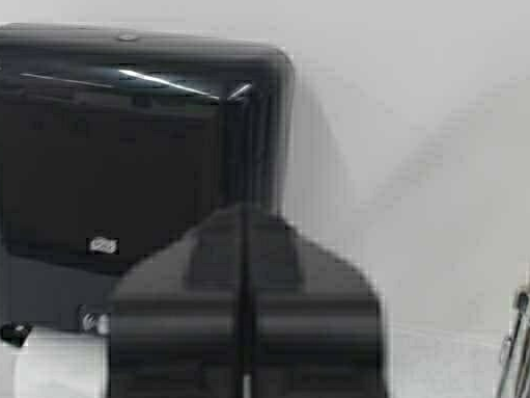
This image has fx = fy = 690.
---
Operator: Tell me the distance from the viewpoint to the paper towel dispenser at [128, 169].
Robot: 629 mm
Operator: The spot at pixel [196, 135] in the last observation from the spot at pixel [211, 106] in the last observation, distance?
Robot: 29 mm
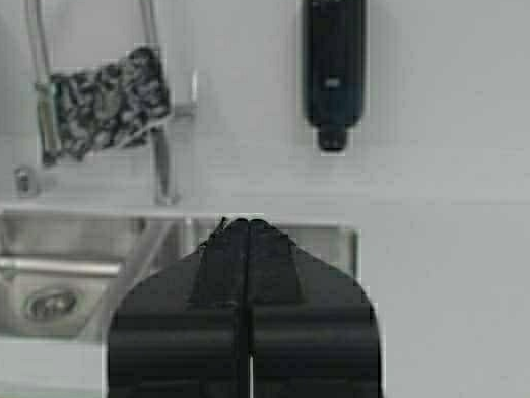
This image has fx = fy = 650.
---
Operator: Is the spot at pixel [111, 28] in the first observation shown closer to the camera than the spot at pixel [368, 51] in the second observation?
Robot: yes
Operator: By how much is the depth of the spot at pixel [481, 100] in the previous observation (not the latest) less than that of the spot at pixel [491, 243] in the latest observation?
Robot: 327 mm
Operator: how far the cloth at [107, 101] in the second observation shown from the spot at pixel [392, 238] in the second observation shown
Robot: 522 mm
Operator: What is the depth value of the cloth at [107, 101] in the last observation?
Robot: 1077 mm
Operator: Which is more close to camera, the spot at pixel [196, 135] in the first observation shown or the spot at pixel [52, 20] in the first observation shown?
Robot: the spot at pixel [196, 135] in the first observation shown
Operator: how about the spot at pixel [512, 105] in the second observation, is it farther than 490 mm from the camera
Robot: yes
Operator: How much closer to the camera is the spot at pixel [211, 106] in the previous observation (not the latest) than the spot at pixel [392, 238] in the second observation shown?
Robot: 489 mm
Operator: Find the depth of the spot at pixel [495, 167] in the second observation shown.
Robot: 1184 mm
